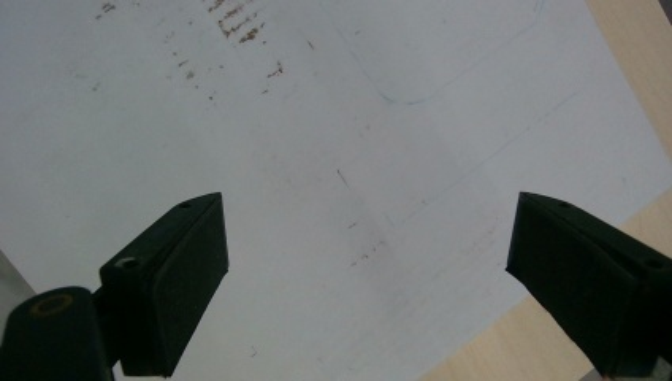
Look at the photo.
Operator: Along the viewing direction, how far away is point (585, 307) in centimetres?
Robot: 7.1 cm
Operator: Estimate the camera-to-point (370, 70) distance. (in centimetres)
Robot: 27.6 cm
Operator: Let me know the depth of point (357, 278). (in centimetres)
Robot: 28.0 cm
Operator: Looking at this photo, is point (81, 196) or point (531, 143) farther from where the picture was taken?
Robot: Point (531, 143)
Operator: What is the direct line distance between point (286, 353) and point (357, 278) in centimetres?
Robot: 8.2 cm
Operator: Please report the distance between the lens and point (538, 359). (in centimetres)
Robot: 30.2 cm
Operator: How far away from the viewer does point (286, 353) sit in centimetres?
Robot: 27.5 cm
